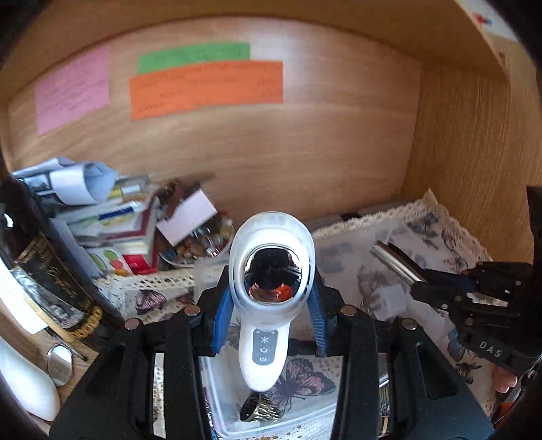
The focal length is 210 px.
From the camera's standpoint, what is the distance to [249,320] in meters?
0.097

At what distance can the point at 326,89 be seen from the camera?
26.5cm

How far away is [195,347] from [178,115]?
262mm

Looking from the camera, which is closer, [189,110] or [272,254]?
[272,254]

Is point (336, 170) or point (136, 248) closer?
point (136, 248)

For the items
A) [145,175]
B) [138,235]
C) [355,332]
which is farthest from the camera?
[145,175]

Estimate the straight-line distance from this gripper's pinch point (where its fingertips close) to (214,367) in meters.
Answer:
0.128

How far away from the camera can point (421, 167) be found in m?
0.364

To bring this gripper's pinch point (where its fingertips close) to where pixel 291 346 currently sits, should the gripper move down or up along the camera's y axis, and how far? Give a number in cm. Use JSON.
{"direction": "down", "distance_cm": 9.0}

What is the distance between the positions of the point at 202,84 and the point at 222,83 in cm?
2.6

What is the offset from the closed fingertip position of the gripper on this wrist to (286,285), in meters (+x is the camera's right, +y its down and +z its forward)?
(0.008, -0.002, -0.033)

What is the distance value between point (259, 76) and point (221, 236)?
0.219 meters

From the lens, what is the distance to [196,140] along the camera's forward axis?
0.834 feet

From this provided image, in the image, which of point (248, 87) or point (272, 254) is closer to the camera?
point (272, 254)

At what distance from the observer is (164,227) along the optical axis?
0.222m

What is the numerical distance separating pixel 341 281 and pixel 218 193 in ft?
0.712

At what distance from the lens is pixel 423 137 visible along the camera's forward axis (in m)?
0.334

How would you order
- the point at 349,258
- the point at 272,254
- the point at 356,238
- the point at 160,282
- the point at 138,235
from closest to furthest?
the point at 272,254 < the point at 138,235 < the point at 160,282 < the point at 349,258 < the point at 356,238

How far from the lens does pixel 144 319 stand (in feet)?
0.622

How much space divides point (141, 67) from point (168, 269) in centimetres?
26.3

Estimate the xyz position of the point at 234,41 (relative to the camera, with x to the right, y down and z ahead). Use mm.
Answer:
(-46, -224, 190)

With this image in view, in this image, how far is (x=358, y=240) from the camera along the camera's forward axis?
31.8 centimetres

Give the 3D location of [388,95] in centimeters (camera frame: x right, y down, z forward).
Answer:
(21.9, -23.0, 29.3)

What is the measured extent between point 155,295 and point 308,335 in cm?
18.2

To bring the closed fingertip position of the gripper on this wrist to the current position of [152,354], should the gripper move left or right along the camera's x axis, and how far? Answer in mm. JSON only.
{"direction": "left", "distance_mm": 47}

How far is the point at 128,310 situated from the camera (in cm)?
19.9

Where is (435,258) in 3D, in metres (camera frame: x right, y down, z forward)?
(0.280, 0.068, 0.271)
